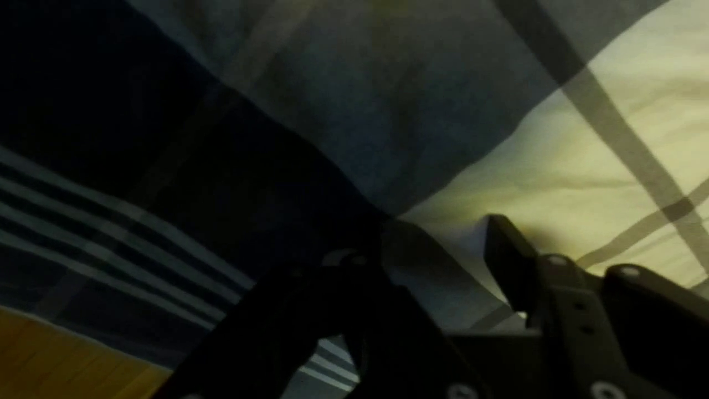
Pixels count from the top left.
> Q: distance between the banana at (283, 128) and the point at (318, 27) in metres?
Not in view.
> Checking: how far is the point at (109, 228) from my camera right now in metres?
~0.154 metres.
> What is the true 3D distance from the point at (173, 246) to the point at (203, 20) in metres?
~0.087 metres.
> At which pixel can you see the duvet, and how far away, in metres?
(399, 127), 0.145 metres
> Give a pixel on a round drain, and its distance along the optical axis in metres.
Not in this picture.
